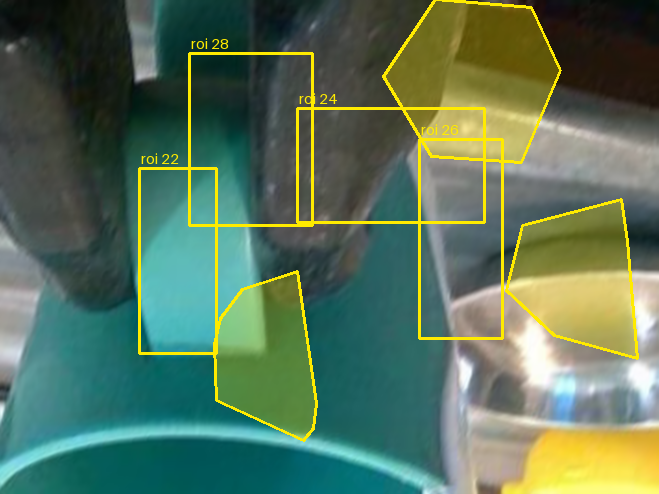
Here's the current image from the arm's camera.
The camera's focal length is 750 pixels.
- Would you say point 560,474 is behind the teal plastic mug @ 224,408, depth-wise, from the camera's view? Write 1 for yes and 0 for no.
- 1
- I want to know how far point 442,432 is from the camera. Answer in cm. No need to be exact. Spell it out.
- eleven centimetres
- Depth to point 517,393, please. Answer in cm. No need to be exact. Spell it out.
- thirty-eight centimetres
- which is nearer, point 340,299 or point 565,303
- point 340,299
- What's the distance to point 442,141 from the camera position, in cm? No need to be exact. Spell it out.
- twenty-six centimetres
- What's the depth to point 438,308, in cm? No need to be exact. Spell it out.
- twelve centimetres
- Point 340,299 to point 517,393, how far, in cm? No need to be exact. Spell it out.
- thirty centimetres
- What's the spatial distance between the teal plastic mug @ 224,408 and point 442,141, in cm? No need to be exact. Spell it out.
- nineteen centimetres
